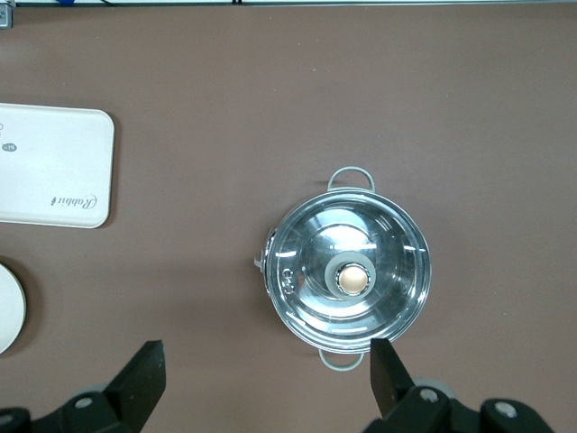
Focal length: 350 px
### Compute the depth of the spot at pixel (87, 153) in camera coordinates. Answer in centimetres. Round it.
65 centimetres

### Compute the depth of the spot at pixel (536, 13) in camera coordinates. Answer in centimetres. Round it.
62 centimetres

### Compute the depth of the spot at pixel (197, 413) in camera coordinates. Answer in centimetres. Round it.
65 centimetres

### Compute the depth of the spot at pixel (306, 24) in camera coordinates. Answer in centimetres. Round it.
64 centimetres

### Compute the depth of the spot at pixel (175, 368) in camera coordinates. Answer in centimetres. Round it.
65 centimetres

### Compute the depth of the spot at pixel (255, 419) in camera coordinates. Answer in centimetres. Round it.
65 centimetres

